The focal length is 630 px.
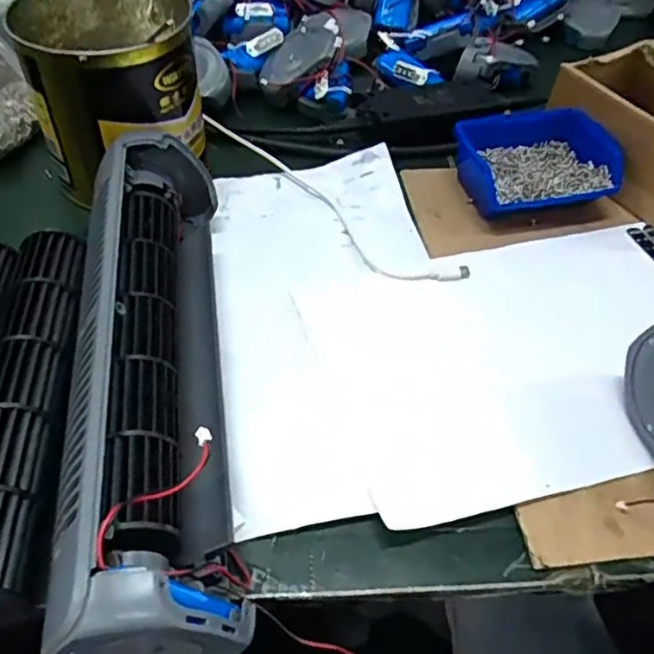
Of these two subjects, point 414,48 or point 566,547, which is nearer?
point 566,547

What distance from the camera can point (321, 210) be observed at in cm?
47.8

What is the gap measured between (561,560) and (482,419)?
196mm

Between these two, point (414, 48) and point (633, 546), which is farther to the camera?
point (414, 48)

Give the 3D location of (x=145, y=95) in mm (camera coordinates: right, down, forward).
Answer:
(-122, -155, 421)

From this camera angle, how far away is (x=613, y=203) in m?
0.490

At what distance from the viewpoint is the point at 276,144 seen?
0.535m

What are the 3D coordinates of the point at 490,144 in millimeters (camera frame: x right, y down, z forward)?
(128, -144, 499)

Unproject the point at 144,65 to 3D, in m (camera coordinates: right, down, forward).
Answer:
(-0.116, -0.167, 0.401)

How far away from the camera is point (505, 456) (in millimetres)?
501

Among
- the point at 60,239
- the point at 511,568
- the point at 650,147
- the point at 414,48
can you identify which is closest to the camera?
the point at 511,568

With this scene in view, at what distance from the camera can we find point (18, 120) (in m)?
0.509

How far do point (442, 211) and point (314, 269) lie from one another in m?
0.109

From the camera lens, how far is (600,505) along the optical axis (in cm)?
32.9

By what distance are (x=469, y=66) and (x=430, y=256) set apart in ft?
0.783

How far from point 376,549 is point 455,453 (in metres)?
0.206

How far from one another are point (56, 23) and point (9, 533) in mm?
359

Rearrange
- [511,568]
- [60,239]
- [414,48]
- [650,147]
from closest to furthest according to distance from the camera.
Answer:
[511,568]
[60,239]
[650,147]
[414,48]

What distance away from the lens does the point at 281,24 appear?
0.616m

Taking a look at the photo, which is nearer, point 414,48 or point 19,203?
point 19,203

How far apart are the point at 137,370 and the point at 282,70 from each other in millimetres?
376

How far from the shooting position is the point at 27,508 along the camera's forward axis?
0.937 ft

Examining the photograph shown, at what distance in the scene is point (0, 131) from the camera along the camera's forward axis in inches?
19.20
